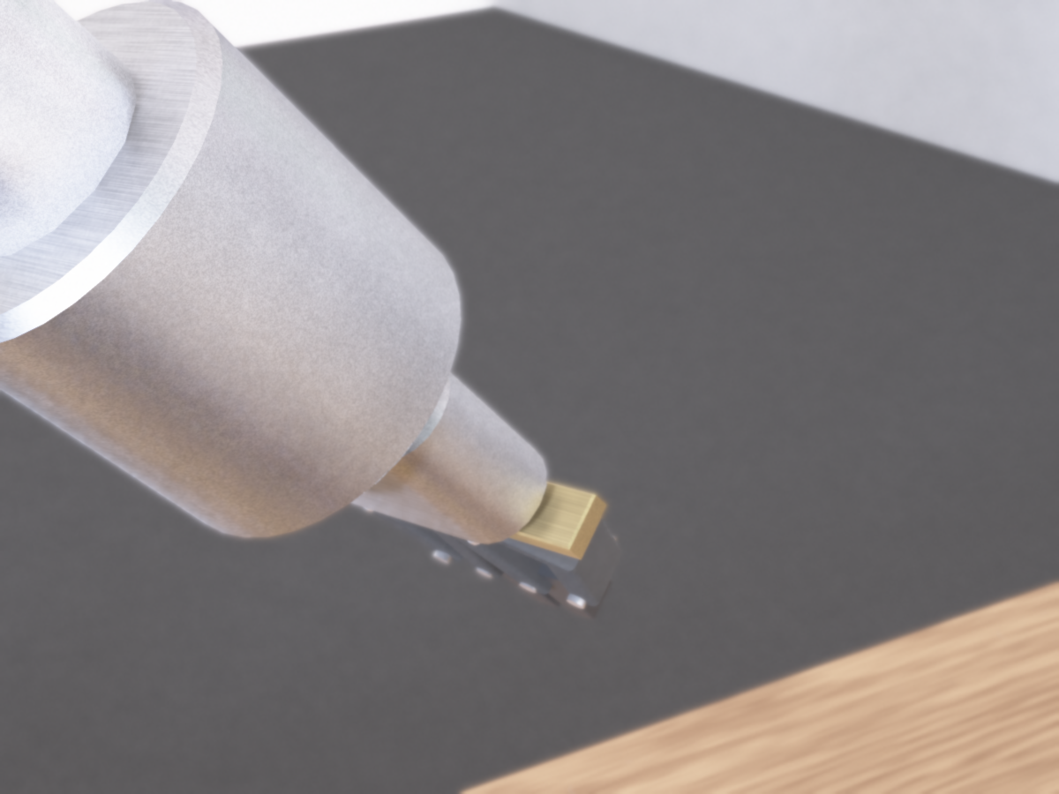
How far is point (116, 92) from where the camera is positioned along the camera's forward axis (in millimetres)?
259

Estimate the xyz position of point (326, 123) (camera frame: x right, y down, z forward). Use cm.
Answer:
(-51.5, -69.1, 398.2)

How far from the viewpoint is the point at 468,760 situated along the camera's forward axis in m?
1.977

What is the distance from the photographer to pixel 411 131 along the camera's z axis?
3919 millimetres

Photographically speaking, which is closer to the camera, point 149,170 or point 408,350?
point 149,170

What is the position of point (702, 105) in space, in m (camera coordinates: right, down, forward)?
(0.443, -0.749, 4.040)

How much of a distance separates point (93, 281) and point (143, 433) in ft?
0.122

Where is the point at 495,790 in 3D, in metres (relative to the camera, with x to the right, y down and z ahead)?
(-0.018, 0.213, 0.853)

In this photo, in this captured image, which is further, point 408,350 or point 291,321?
point 408,350

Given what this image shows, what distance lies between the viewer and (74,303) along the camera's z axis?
0.248m

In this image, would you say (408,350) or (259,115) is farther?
(408,350)

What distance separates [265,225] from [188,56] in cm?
3.1

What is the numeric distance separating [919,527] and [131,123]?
224.8 cm

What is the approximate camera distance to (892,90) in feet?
12.508

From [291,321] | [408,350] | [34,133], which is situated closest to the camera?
[34,133]

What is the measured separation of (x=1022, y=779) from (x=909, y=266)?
7.989ft

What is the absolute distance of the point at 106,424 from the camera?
27.4 cm

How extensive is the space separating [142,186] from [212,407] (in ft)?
0.139

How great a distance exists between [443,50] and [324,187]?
14.154ft

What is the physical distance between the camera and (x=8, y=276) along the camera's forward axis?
0.842ft

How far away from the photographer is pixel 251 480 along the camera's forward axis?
0.947ft

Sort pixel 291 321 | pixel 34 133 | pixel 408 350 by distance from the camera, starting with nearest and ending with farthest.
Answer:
pixel 34 133
pixel 291 321
pixel 408 350

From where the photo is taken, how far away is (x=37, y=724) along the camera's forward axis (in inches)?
80.84
